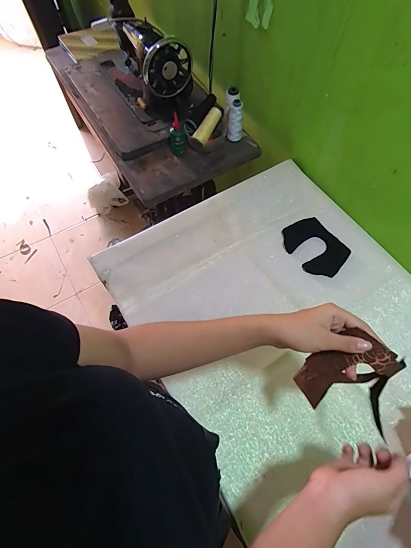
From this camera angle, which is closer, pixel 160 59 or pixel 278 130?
pixel 160 59

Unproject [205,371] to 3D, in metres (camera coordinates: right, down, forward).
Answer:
(0.000, 0.194, 0.608)

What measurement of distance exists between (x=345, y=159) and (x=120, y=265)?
0.592 m

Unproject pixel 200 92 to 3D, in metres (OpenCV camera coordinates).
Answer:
(-0.016, -0.644, 1.079)

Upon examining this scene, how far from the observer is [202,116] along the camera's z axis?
2.911ft

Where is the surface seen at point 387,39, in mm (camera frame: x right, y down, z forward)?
(308, -398, 515)

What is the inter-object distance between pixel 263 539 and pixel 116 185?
1679mm

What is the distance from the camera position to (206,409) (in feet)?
1.888

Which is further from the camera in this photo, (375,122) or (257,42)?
(257,42)

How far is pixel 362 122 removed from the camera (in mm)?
630

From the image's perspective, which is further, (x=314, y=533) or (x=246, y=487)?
(x=246, y=487)

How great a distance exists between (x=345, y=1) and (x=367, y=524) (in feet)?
2.977

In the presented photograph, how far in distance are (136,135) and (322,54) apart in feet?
1.661

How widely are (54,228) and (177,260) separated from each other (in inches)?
51.86

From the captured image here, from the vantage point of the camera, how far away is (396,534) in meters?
0.488

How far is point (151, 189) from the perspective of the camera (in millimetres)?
848

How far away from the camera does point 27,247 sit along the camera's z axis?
1.668 meters

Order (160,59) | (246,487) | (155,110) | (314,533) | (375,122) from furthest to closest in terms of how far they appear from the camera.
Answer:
(155,110) > (160,59) > (375,122) > (246,487) > (314,533)

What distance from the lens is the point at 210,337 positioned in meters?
0.383

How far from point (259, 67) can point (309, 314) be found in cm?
81.9

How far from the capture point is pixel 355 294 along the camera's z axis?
0.684 m

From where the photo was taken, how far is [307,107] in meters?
0.768

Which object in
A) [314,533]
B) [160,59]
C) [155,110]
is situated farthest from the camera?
[155,110]
